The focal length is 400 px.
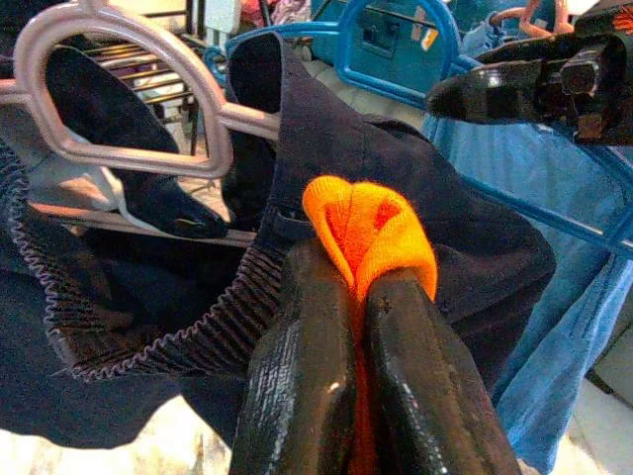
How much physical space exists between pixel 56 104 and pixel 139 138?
3.5cm

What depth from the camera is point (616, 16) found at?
162 mm

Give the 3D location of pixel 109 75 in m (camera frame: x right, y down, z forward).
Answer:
(-0.091, -0.070, 0.174)

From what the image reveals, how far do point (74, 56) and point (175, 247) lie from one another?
9.4 centimetres

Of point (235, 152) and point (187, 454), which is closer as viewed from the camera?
point (235, 152)

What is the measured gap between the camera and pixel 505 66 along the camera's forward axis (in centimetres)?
19.3

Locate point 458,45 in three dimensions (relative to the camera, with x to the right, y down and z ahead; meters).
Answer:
(0.079, -0.107, 0.222)

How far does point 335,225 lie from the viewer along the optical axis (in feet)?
0.269

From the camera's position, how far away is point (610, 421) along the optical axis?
0.823m

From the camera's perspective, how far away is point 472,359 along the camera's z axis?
6.6cm

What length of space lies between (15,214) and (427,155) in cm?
17.5

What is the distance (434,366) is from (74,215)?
188 mm

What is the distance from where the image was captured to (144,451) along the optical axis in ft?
2.286

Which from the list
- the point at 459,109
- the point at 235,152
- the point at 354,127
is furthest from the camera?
the point at 459,109

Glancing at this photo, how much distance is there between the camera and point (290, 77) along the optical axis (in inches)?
5.48

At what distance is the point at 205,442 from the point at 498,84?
0.747 metres

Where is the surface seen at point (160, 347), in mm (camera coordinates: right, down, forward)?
(-47, 34, 120)

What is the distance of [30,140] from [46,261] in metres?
0.058

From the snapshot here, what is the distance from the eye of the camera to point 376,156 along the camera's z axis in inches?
5.50

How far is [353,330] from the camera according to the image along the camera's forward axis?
7.3 centimetres

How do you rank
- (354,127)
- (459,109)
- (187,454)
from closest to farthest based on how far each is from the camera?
1. (354,127)
2. (459,109)
3. (187,454)

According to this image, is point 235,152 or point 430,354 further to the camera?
point 235,152

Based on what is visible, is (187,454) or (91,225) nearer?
(91,225)
